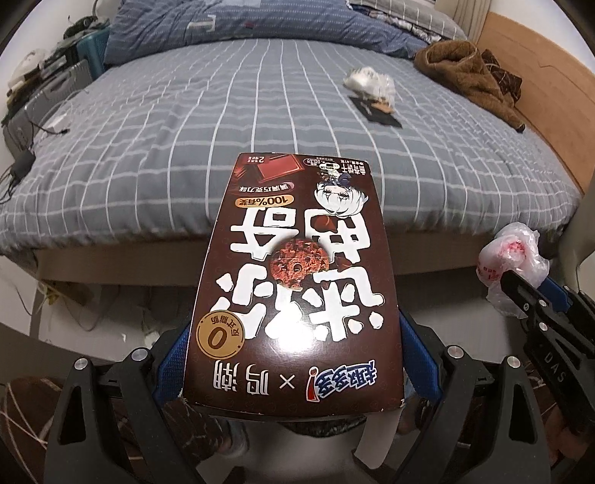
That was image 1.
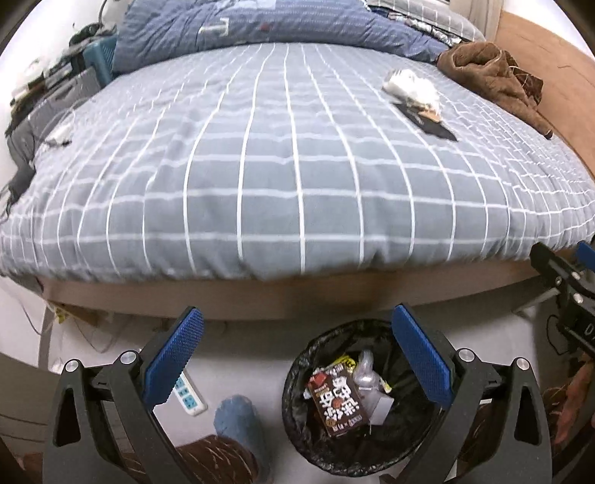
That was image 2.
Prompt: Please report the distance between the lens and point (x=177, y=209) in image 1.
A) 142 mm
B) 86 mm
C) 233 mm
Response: C

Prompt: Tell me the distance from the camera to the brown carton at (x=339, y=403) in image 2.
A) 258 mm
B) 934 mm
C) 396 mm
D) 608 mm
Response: C

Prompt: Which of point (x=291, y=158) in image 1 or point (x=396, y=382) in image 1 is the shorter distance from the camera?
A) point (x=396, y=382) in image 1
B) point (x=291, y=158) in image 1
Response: A

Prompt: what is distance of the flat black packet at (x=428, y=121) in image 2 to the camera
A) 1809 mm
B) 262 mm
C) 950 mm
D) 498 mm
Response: B

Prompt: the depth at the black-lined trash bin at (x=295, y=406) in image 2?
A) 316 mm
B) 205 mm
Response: A

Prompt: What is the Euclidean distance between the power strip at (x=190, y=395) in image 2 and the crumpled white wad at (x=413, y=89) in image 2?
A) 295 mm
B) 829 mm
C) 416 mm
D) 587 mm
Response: B

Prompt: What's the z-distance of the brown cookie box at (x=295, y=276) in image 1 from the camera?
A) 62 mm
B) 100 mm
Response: B

